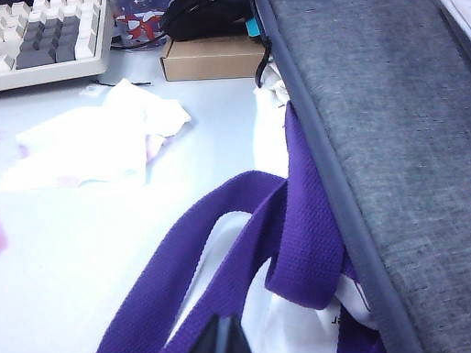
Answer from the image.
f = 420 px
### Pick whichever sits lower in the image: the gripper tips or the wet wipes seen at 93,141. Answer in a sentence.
In the image, the gripper tips appear lower than the wet wipes seen at 93,141.

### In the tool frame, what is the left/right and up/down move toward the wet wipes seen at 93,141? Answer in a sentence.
Move the gripper 14.5 cm to the left and 9.8 cm down.

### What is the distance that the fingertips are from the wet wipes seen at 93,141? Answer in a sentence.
The separation between the fingertips and the wet wipes seen at 93,141 measures 31.1 cm.

